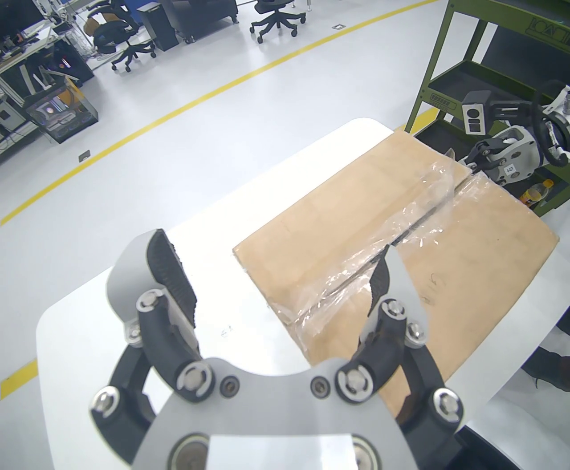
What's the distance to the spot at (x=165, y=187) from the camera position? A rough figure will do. About 1.5 m
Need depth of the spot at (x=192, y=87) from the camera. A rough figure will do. About 2.1 m
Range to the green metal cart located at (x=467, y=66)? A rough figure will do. About 0.9 m
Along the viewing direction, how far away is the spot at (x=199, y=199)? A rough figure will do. About 1.4 m
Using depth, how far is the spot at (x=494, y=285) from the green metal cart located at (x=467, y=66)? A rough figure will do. About 1.2 m
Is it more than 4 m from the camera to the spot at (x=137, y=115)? Nope
